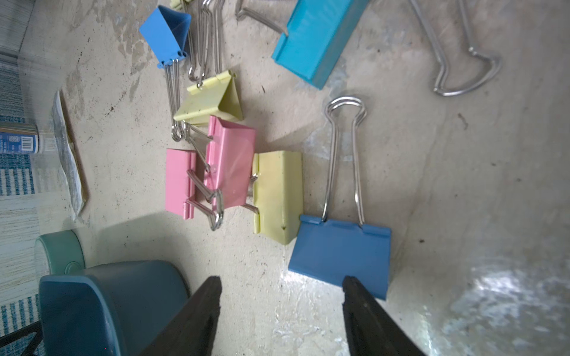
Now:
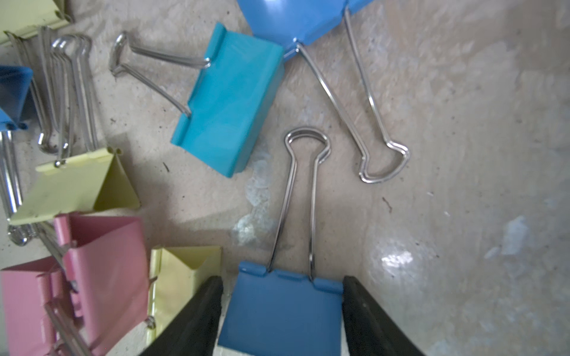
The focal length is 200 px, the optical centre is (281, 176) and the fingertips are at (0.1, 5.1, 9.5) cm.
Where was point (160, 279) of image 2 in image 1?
[258, 177]
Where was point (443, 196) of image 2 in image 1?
[541, 112]
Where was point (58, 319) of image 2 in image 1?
[196, 180]
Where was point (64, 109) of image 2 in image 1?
[204, 50]
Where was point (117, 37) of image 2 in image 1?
out of view
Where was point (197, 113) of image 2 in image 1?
[292, 34]
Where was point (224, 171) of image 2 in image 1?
[308, 77]
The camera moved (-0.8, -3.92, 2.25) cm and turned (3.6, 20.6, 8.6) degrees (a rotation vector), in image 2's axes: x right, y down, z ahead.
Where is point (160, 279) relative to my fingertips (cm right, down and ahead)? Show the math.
Same point in image 1: (258, 177)
Lens distortion: small, but non-square pixels can throw off triangulation
Estimated depth ≈ 9.8 cm
Right of the camera ≈ -6.0 cm
Down from the camera ≈ 4.7 cm
Offset = (right, down, depth) - fingertips = (-6.0, 4.7, 9.8) - (0.1, 5.1, 9.5) = (-6.1, -0.4, 0.3) cm
Between the fingers? no
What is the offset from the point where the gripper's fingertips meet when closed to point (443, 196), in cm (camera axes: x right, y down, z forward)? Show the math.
Same point in image 1: (541, 112)
Lens distortion: small
With the camera's turn undone = (541, 112) rotated by (-3.6, -20.6, -8.6) degrees = (396, 119)
Disparity in y = 119 - 196 = -77 px
Pixels from centre = 119 - 176 = -57 px
Depth = (focal length * move down - pixels from centre * move ahead) / disparity = (200 * (-3.92) - (-57) * 2.25) / (-77) = (-784 - (-128.25)) / (-77) = -655.75 / (-77) = 8.5 cm
Right of the camera = (x - centre x) * depth / focal length = (443 - 281) * 8.5 / 200 = 6.9 cm
Down from the camera = (y - centre y) * depth / focal length = (196 - 176) * 8.5 / 200 = 0.8 cm
Offset = (right, down, depth) - fingertips = (6.9, 0.8, 8.5) - (0.1, 5.1, 9.5) = (6.8, -4.3, -1.0) cm
Between the fingers? no
